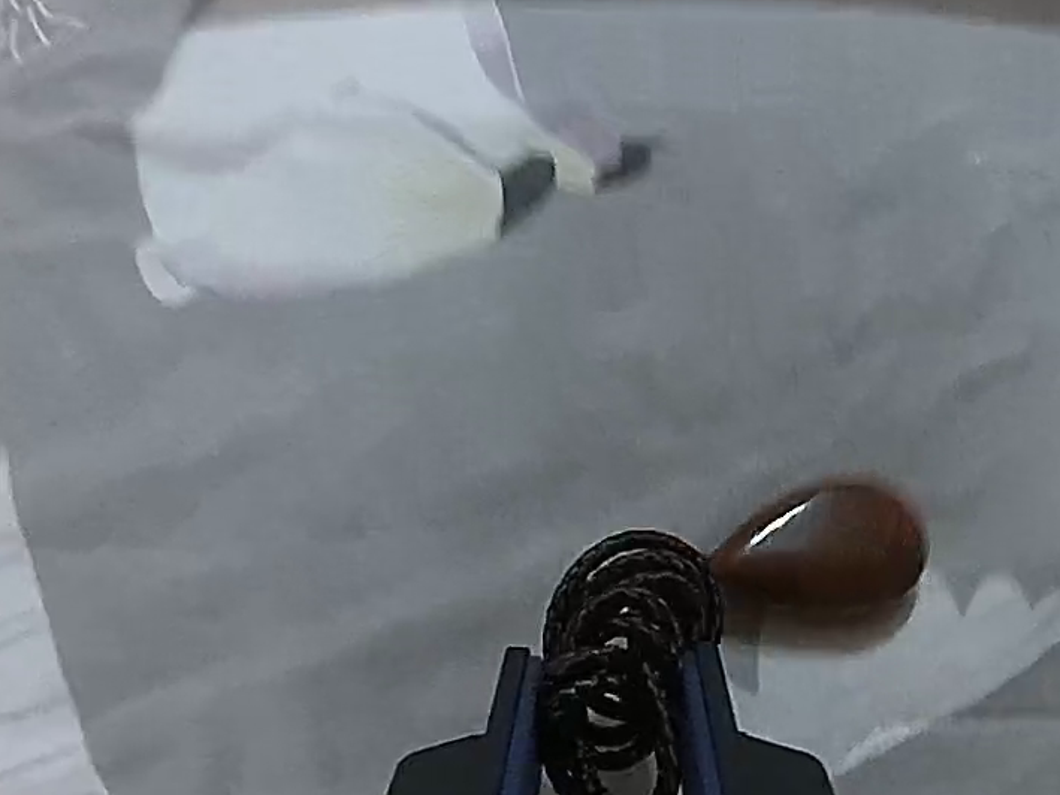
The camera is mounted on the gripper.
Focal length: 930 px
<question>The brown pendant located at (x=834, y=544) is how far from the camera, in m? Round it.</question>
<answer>0.15 m or so.</answer>
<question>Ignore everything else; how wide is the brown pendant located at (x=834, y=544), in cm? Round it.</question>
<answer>That'd be about 2 cm.</answer>
